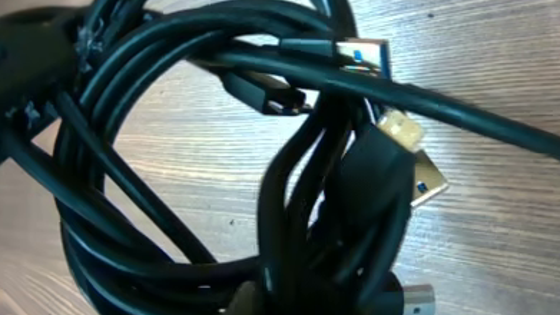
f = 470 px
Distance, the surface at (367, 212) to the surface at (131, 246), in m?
0.062 metres
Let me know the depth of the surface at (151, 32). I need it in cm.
12.3 centimetres
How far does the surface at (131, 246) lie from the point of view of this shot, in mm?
123 millimetres
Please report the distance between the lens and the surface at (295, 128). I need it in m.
0.306 metres
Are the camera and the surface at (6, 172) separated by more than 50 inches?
no
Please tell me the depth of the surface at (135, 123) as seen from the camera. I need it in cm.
43.0 centimetres
